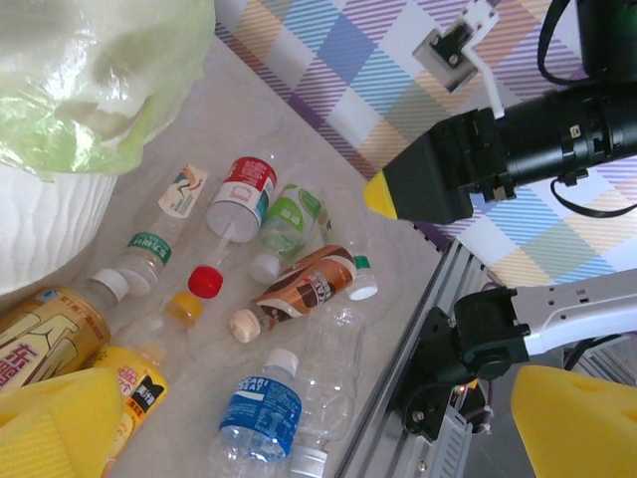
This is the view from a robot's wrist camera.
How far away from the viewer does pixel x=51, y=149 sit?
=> 16.0 centimeters.
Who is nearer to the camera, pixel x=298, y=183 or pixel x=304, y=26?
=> Pixel x=298, y=183.
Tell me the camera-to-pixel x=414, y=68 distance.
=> 66.7 centimeters.
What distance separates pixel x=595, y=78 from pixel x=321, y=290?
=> 30.4 centimeters.
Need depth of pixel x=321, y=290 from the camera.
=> 43.9 centimeters.
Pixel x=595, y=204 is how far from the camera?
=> 62.9 centimeters.
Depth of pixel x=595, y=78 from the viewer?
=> 22.7 centimeters.
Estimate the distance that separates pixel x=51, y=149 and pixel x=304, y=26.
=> 67.8 centimeters.
